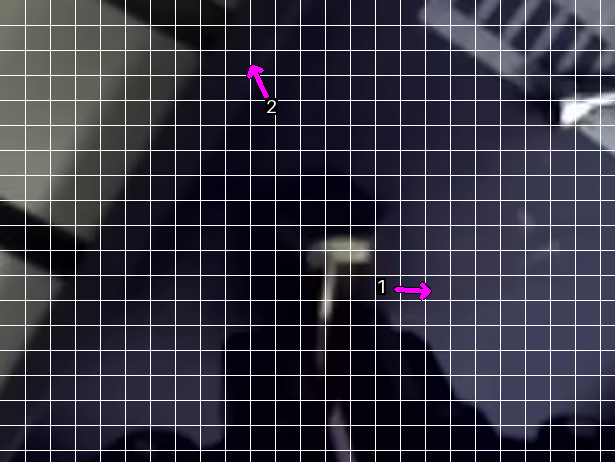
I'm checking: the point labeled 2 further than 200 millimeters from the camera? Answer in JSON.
{"answer": false}
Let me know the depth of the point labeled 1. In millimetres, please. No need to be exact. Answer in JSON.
{"answer_mm": 188}
